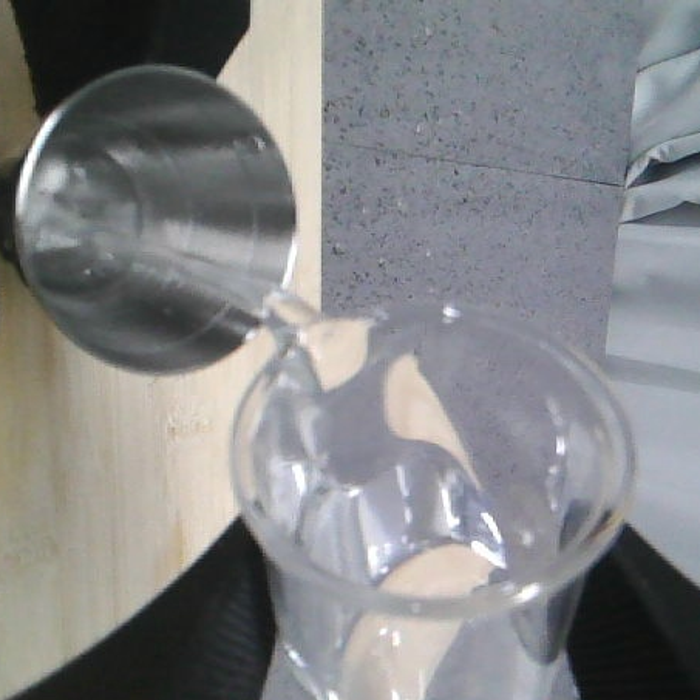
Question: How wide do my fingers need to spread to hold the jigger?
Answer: The span of the jigger from edge to edge is 4.3 cm.

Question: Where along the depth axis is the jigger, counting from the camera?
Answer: The jigger lies at roughly 12.4 cm from the camera.

